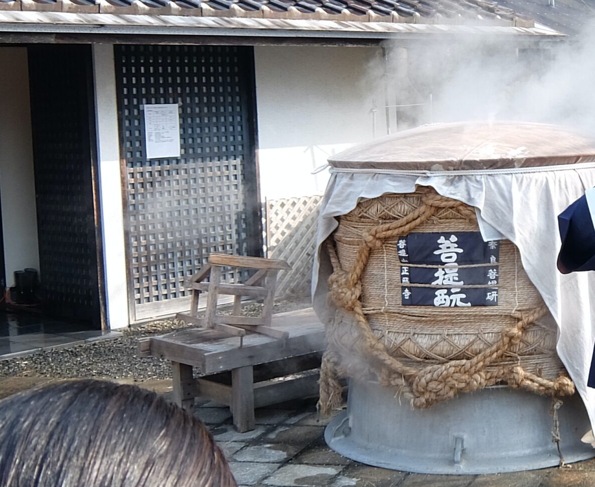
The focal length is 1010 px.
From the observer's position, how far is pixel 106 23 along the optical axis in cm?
789

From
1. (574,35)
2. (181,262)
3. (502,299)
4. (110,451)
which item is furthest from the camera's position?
(574,35)

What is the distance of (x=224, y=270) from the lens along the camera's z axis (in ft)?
33.5

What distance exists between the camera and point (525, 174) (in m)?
4.85

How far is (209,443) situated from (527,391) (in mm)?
4222

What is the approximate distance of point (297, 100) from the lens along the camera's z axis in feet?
34.2

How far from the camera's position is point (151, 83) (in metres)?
9.45

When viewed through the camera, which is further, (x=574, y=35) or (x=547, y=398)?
(x=574, y=35)

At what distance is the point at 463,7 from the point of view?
34.6ft

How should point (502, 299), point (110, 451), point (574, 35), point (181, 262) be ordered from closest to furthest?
point (110, 451) < point (502, 299) < point (181, 262) < point (574, 35)

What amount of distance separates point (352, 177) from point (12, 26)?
3444mm

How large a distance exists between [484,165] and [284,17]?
4509mm

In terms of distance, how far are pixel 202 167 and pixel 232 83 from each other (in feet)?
2.91

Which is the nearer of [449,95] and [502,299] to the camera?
[502,299]

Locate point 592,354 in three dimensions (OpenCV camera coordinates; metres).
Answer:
(1.23, 0.47, 4.19)

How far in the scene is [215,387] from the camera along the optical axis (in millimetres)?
6328

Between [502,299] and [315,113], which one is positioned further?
[315,113]

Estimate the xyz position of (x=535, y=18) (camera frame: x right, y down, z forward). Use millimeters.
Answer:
(3156, -2991, 13080)

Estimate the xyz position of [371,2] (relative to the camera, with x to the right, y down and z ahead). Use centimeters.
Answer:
(74, -242, 1001)

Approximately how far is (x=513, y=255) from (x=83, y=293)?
18.5 feet

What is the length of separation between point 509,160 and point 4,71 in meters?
7.00

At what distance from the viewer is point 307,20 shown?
903cm

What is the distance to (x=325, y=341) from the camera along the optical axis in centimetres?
592
